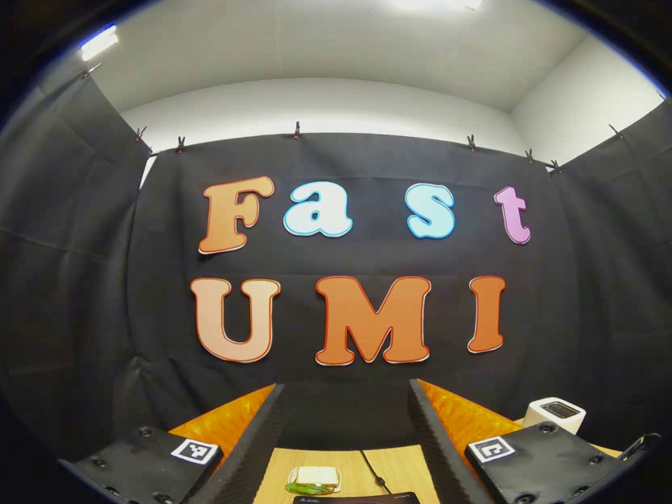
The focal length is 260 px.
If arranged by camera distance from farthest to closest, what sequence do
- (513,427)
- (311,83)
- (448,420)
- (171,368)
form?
(311,83) > (171,368) > (448,420) > (513,427)

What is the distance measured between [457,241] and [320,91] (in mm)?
2004

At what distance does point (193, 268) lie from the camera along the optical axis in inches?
30.90

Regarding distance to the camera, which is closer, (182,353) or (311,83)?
(182,353)

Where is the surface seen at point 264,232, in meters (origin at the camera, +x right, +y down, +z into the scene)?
(-0.237, -0.076, 0.829)

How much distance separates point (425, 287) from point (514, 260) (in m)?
0.416

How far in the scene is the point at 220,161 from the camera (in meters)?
0.928

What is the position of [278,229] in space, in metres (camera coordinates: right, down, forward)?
(-0.189, -0.087, 0.833)

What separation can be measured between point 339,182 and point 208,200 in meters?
0.492

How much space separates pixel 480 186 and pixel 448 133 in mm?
1303

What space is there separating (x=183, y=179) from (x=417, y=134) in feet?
5.648

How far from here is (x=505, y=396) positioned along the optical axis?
2.251ft

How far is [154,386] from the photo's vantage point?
0.625 metres

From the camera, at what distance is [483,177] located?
3.063ft

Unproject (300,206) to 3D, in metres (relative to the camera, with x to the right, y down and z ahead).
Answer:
(-0.121, -0.177, 0.861)

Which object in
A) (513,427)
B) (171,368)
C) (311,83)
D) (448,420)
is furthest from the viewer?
(311,83)

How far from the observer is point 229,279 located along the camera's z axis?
77.7cm

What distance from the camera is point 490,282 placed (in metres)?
0.784

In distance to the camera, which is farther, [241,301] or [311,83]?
[311,83]

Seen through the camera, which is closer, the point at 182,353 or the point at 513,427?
the point at 513,427

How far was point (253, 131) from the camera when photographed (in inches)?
66.97

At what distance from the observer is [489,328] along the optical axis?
0.750 meters

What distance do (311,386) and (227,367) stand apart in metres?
0.285
